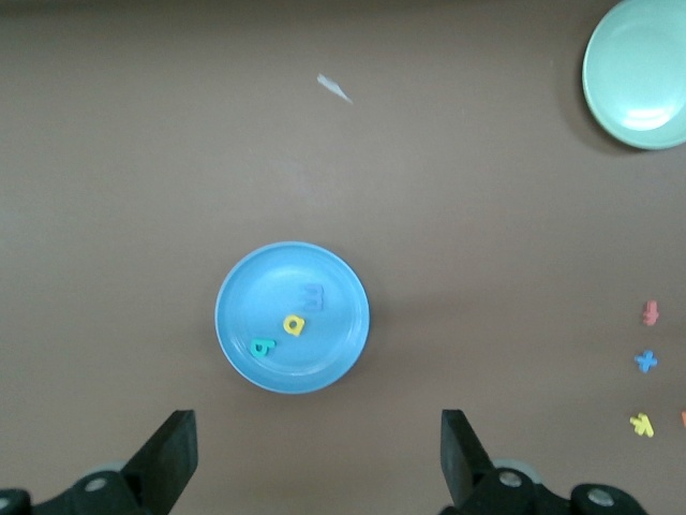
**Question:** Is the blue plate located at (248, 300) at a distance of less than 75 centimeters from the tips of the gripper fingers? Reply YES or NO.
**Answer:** YES

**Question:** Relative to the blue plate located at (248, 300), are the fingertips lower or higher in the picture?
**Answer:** lower

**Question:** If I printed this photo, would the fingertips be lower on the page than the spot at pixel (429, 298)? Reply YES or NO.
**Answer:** YES

